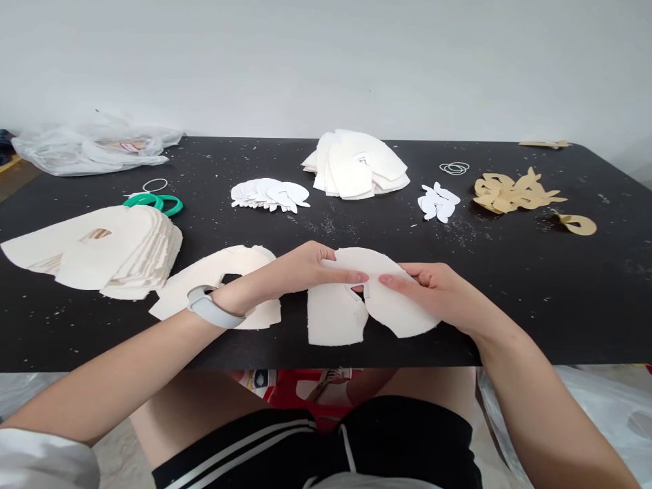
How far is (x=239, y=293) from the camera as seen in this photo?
19.2 cm

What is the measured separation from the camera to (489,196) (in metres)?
0.398

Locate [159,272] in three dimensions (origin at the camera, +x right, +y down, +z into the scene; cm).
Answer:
(-20.5, 4.5, 25.7)

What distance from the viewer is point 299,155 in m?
0.473

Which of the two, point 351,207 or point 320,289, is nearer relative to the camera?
point 320,289

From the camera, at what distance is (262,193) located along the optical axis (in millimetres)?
354

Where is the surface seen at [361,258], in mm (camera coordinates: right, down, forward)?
(41, 21, 243)

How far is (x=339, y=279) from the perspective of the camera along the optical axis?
8.96 inches

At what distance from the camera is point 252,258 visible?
11.66 inches

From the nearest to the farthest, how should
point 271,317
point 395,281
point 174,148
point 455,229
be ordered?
point 395,281 → point 271,317 → point 455,229 → point 174,148

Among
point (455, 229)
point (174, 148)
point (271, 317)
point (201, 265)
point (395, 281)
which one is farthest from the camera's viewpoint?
point (174, 148)

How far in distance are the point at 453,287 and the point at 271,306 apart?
0.656ft

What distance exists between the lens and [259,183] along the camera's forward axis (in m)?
0.370

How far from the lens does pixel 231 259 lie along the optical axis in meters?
0.294

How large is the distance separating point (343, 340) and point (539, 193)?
1.688 feet

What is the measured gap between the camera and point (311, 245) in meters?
0.243

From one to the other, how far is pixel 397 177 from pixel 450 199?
0.111m

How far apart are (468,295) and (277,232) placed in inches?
10.44

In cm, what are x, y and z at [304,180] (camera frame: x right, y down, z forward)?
(-4.3, -16.7, 41.5)

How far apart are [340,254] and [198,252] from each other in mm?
209

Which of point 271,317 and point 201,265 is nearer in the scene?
point 271,317

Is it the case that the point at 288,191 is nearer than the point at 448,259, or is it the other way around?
the point at 448,259

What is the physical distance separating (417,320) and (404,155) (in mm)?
477
